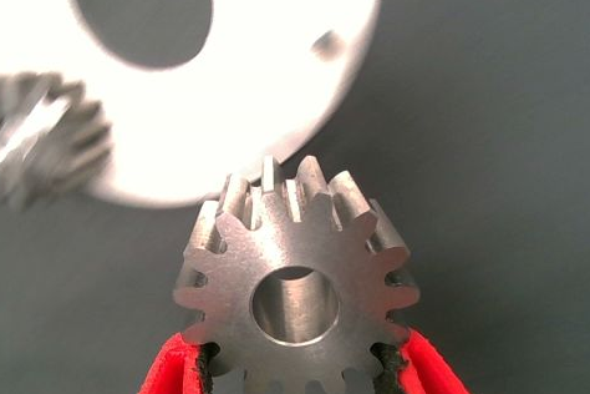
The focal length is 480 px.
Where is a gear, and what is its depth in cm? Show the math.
Pixel: (28, 130)
Endpoints: (6, 75), (50, 196)
Span in pixels = sqrt((50 - 6)^2 + (196 - 75)^2) = 129 px
Physical span ≈ 3.7 cm
Depth = focal length * physical span / span in pixels = 480 * 3.7 / 129 = 13.8 cm
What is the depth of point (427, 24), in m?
0.14
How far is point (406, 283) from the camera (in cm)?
8.0
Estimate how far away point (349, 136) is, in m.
0.16
